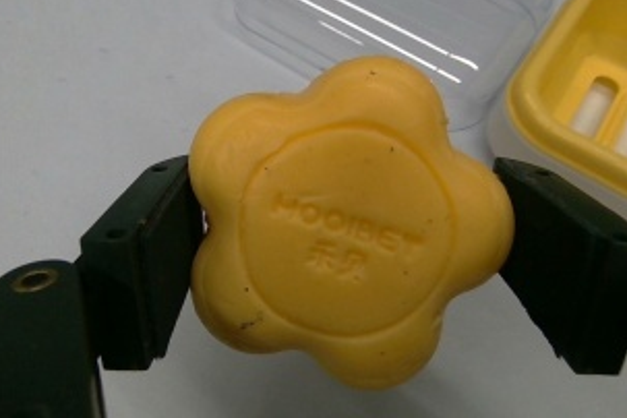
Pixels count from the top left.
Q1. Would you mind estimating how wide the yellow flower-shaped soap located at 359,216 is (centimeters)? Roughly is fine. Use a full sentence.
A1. The breadth of the yellow flower-shaped soap located at 359,216 is about 5 centimeters.

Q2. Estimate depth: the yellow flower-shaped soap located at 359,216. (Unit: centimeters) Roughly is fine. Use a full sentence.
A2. The z-distance from the camera to the yellow flower-shaped soap located at 359,216 is 7 centimeters.

